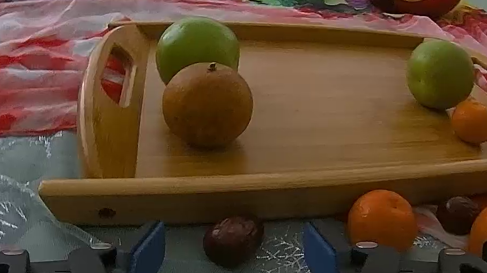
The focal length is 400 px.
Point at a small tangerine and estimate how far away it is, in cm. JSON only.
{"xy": [473, 122], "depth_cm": 25.4}
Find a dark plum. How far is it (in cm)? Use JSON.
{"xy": [232, 240], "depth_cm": 16.7}
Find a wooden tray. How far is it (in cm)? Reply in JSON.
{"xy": [347, 125], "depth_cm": 27.3}
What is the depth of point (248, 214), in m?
0.188
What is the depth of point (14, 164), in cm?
21.6
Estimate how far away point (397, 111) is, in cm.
29.7
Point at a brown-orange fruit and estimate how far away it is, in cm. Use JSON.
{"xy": [208, 106], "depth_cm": 21.6}
